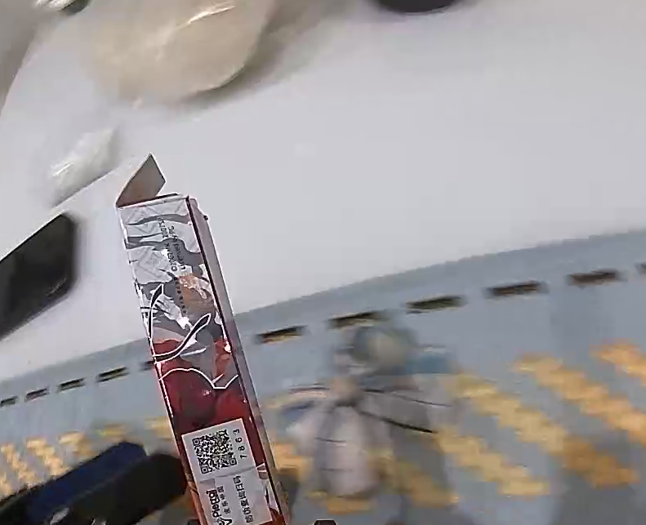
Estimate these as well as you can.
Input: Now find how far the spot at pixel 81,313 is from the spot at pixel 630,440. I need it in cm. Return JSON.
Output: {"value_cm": 35.0}
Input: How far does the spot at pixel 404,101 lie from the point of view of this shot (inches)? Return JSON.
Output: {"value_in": 12.2}
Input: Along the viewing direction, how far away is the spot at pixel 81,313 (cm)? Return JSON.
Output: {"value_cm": 33.7}
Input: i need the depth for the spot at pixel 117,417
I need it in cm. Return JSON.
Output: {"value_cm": 28.2}
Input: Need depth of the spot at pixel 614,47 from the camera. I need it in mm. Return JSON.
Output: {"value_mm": 276}
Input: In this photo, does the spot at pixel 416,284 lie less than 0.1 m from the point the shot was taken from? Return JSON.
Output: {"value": false}
